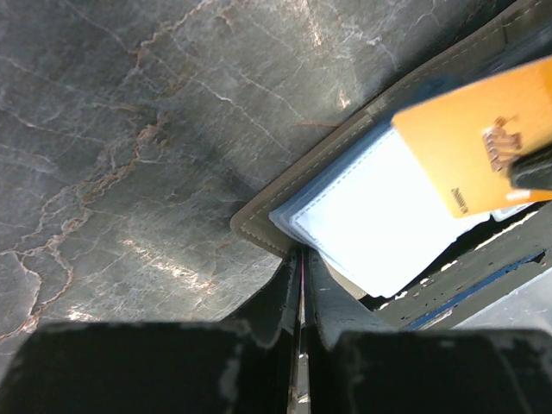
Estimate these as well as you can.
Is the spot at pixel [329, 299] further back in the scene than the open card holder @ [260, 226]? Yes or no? no
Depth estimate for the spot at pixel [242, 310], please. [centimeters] 8.8
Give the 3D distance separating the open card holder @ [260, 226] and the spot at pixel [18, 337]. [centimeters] 8.9
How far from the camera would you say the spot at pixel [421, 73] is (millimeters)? 108
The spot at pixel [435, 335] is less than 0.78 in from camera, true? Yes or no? no
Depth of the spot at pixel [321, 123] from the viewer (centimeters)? 11.1
